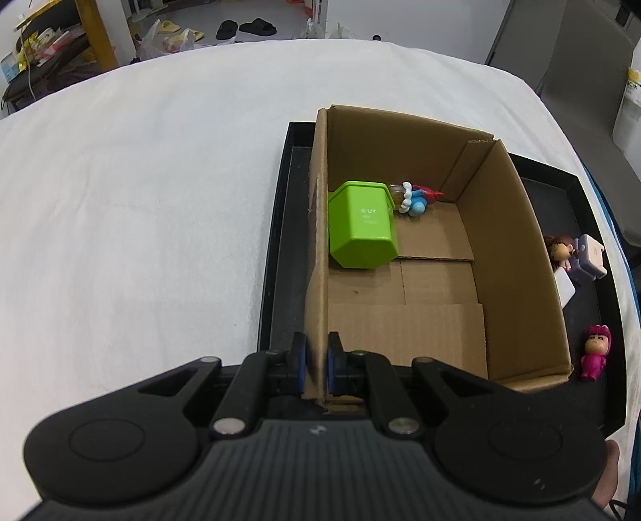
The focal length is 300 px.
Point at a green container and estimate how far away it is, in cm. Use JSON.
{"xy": [362, 225], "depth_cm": 20.3}
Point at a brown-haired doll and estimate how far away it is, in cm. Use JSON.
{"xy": [558, 253], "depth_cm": 26.1}
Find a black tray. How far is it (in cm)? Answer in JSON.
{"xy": [277, 241], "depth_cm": 26.5}
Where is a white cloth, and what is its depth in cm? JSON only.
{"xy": [140, 192], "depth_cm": 29.4}
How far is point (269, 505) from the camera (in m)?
0.038
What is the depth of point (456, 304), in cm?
23.4
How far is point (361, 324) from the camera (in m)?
0.224
